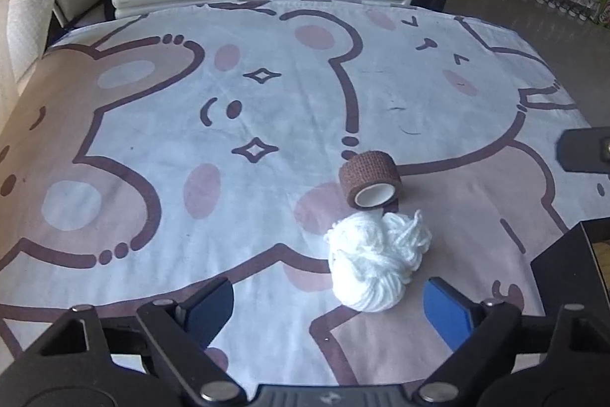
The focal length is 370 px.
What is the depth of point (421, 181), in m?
0.31
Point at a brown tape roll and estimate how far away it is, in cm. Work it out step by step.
Position in the image: (369, 180)
Opposite edges: (342, 189), (398, 172)
Apparent size = √((398 - 342)² + (189 - 172)²) = 59 px
Real size ≈ 4.2 cm
Distance = focal length × real size / apparent size = 370 × 4.2 / 59 = 26.3 cm
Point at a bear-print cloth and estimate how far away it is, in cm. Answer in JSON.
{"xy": [131, 133], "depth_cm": 30.1}
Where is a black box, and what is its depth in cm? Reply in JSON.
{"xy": [560, 267], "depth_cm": 24.0}
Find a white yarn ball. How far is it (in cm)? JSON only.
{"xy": [375, 267], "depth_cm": 21.9}
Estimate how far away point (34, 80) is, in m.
0.34
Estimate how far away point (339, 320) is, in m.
0.23
